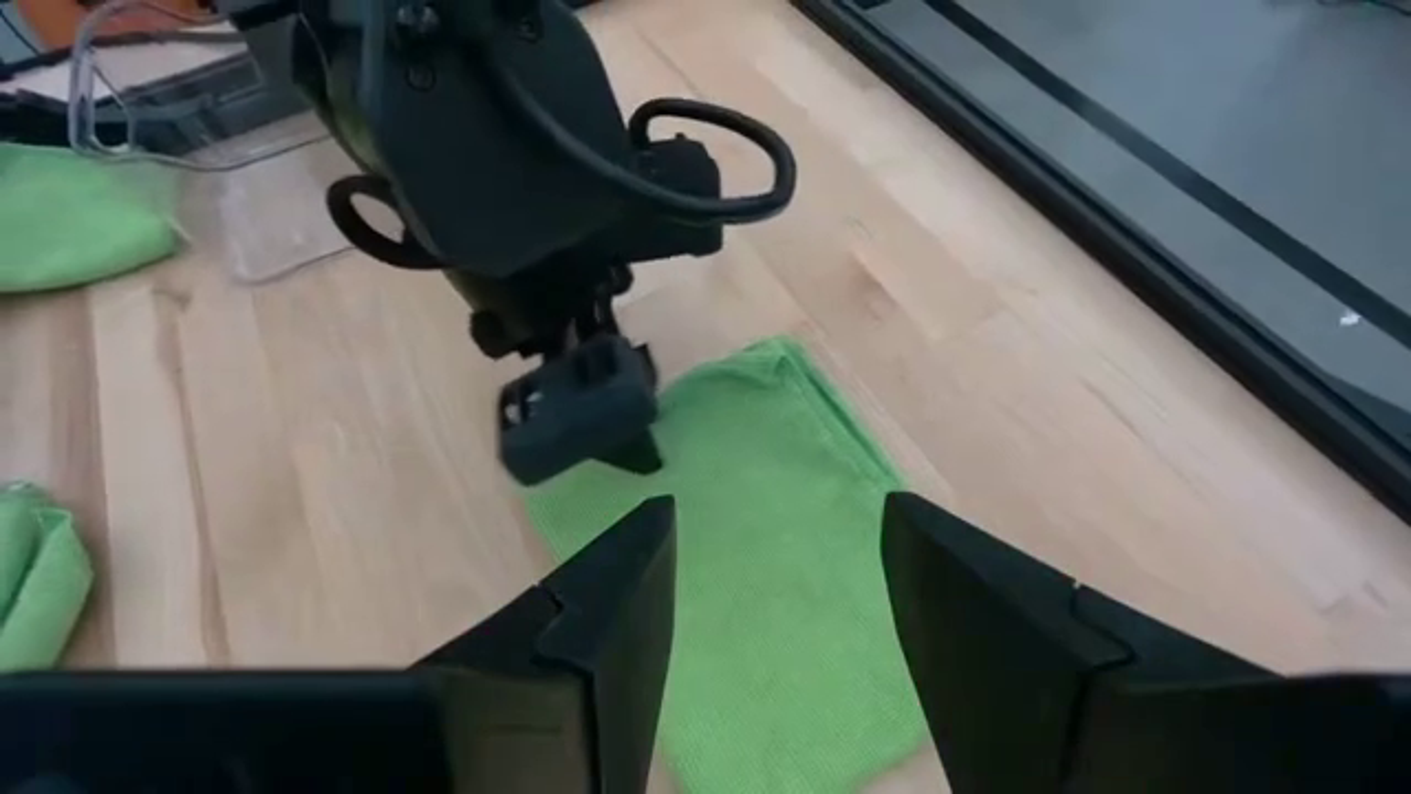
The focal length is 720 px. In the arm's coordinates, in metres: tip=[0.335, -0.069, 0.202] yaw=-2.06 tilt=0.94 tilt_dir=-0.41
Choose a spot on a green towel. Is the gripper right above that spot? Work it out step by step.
Green towel: pixel (790, 713)
Going straight down, the gripper lands at: (790, 738)
Gap right in the image ≈ 0.001 m
Gap up in the image ≈ 0.009 m
Image right, in the arm's axes = (cos(yaw), sin(yaw)) = (cos(-2.06), sin(-2.06)) = (-0.470, -0.883)
Image up, in the arm's axes = (-sin(yaw), cos(yaw)) = (0.883, -0.470)
Move = gap right · image right + gap up · image up = 0.001 · (-0.470, -0.883) + 0.009 · (0.883, -0.470) = (0.007, -0.005) m
Target = tip + move = (0.335, -0.069) + (0.007, -0.005) = (0.342, -0.074) m
Length of the move = √(0.007² + (-0.005)²) = 0.009 m
Lined up (within 0.02 m)? 0.009 < 0.02, so yes
